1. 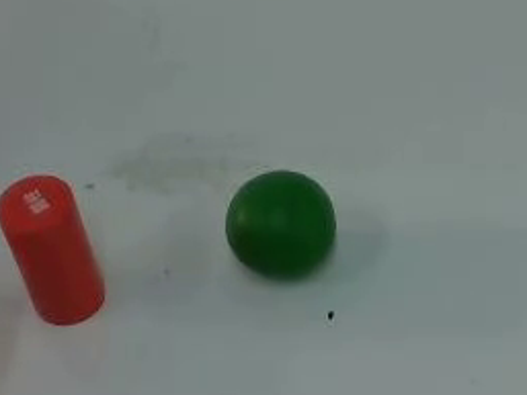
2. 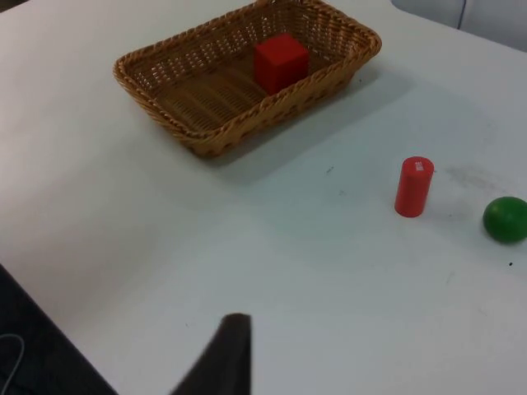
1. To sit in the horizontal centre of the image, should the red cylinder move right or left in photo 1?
right
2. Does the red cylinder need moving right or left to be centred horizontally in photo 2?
left
